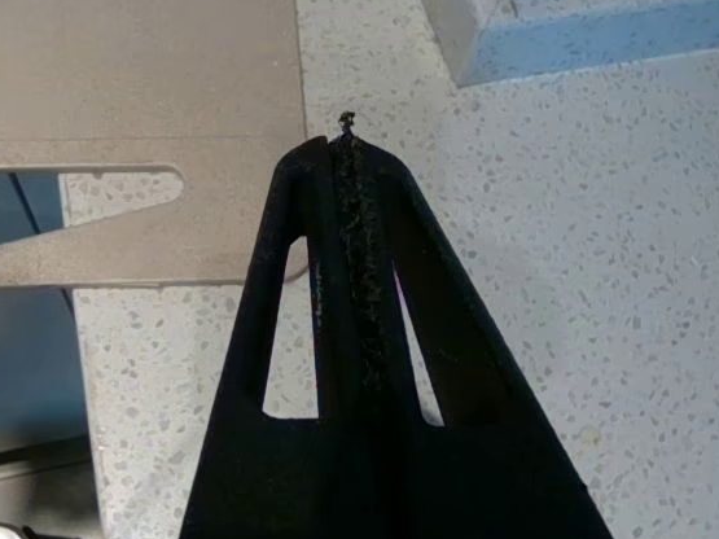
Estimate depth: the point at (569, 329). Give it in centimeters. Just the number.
32.1
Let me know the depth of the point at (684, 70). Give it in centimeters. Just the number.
37.1
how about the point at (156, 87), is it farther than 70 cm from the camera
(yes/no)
No.
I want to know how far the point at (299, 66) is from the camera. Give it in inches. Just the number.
13.6
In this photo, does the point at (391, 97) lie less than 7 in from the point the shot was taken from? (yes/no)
No.
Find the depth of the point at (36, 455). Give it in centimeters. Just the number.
105.1
